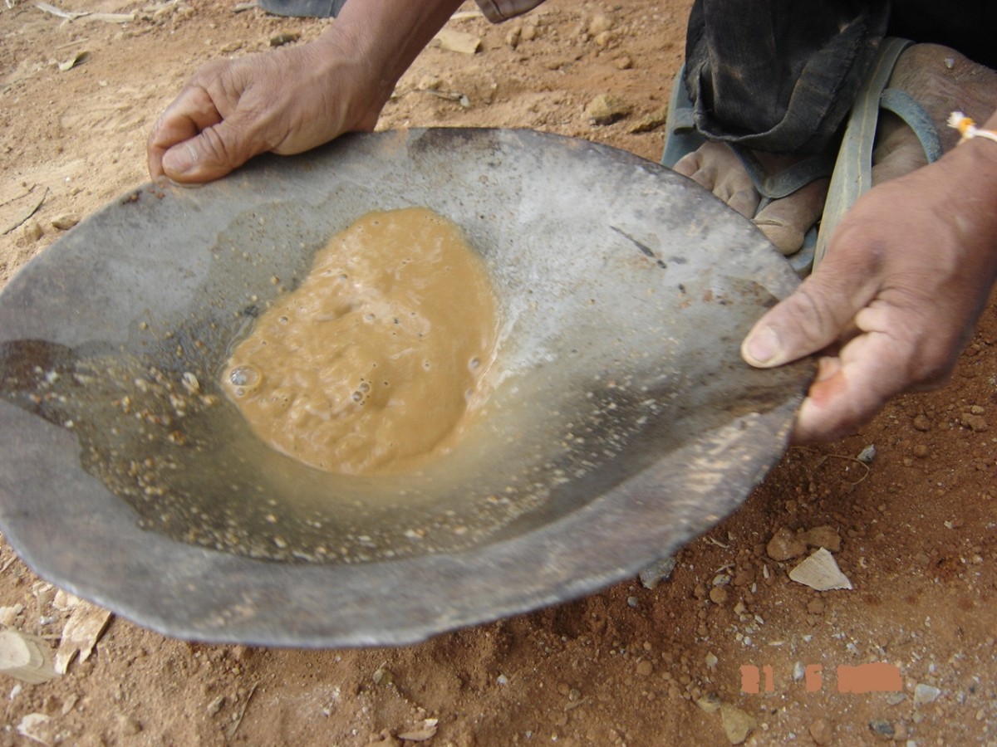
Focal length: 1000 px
Query: Guess how far pixel <274, 282> is from the lens.
(A) 1117 mm
(B) 713 mm
Result: (B) 713 mm
Query: What's nearer the camera in this picture, pixel <719, 175> or pixel <766, 510>?
(A) pixel <719, 175>
(B) pixel <766, 510>
Result: (B) pixel <766, 510>
Query: How far into the scene is the stone fragment @ <821, 573>, counting from the camera?
(A) 127 mm
(B) 402 mm
(C) 226 mm
(D) 716 mm
Result: (D) 716 mm
